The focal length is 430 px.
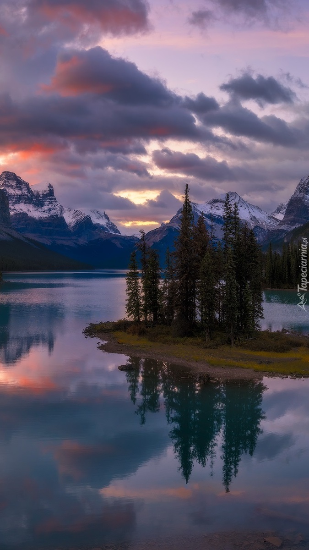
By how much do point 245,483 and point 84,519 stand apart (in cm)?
823

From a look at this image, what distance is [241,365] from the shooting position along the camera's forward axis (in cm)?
4406

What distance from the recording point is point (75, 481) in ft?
70.9

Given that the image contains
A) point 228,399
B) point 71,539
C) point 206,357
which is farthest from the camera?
point 206,357

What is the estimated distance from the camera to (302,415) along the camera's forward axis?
103 feet

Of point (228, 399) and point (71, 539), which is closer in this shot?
point (71, 539)

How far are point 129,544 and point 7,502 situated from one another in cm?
655

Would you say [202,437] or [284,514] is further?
[202,437]

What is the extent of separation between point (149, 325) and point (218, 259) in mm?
15340

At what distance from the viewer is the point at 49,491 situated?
20562 mm

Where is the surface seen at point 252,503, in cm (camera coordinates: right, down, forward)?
(440, 1030, 1945)

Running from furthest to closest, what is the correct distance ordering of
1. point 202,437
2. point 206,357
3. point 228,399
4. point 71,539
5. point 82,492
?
point 206,357 → point 228,399 → point 202,437 → point 82,492 → point 71,539

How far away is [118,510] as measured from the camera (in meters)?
18.9

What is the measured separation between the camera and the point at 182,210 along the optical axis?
63719 millimetres

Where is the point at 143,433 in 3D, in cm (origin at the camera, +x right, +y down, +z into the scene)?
(-69, 1035, 2819)

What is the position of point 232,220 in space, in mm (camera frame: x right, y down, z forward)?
(11090, -7731, 61406)

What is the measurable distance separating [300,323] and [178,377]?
43.4m

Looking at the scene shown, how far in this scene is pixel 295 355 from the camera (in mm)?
47469

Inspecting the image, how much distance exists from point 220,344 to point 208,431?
26.0m

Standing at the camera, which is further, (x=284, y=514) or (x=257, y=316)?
(x=257, y=316)

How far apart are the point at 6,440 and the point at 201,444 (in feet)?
39.3

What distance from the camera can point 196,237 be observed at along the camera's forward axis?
6325cm

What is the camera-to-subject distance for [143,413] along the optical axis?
32500 mm
